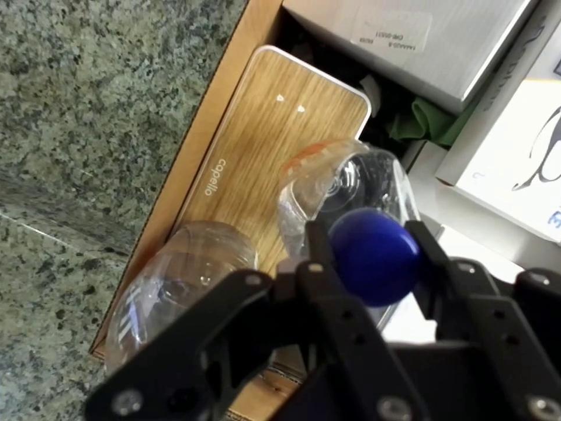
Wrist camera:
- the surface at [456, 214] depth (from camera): 0.318 meters
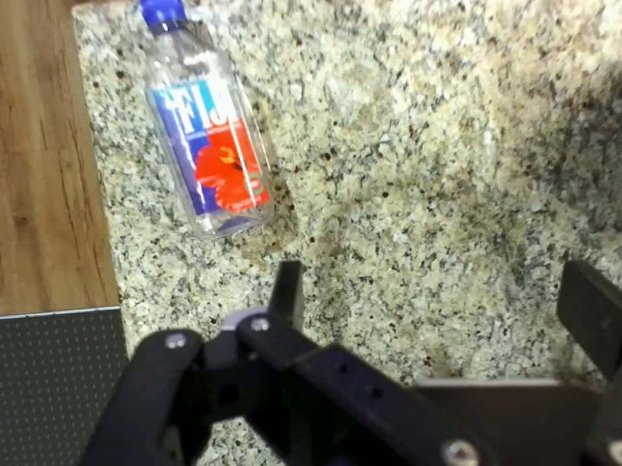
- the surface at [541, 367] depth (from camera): 0.425 meters
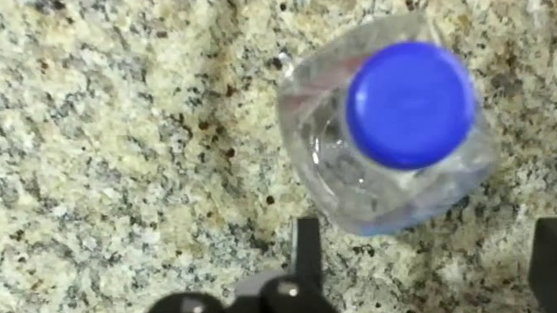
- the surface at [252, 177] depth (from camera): 0.327 meters
